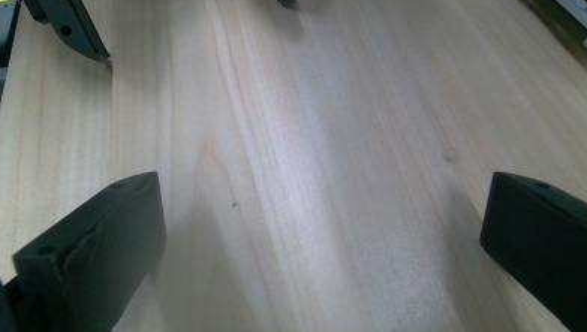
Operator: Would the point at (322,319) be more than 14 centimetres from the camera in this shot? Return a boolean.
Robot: false
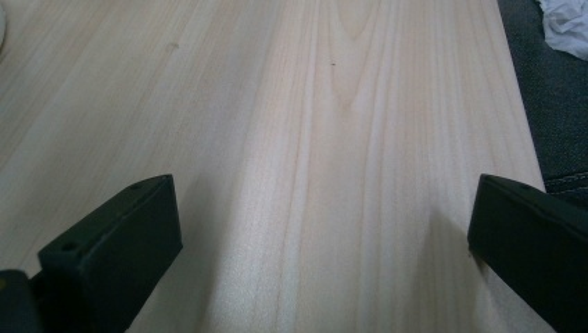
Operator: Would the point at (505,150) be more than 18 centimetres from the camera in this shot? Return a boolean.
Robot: false
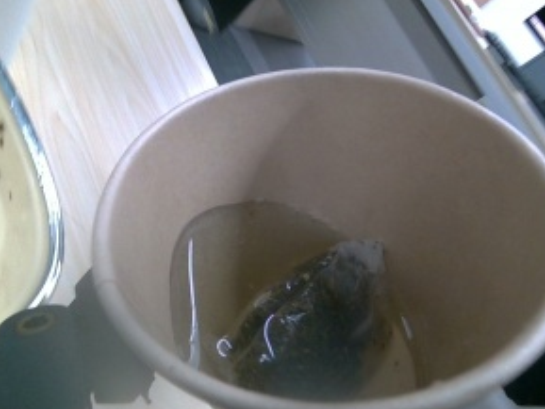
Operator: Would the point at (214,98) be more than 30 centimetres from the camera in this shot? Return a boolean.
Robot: false
